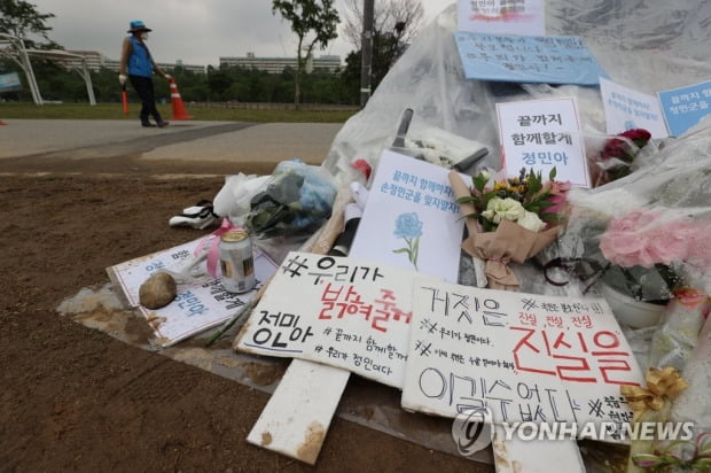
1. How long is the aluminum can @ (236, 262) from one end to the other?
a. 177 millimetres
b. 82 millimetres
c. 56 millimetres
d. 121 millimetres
d
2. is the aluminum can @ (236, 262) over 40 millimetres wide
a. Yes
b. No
a
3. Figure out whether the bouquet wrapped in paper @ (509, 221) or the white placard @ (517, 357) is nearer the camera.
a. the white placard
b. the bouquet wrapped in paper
a
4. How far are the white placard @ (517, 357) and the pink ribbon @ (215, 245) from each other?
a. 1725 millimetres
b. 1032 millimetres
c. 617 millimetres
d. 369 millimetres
c
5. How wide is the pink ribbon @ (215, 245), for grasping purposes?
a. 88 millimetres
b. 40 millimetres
b
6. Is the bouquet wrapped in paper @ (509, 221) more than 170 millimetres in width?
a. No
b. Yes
b
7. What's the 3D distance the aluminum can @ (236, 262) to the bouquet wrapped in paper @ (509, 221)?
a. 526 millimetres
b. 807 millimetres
a
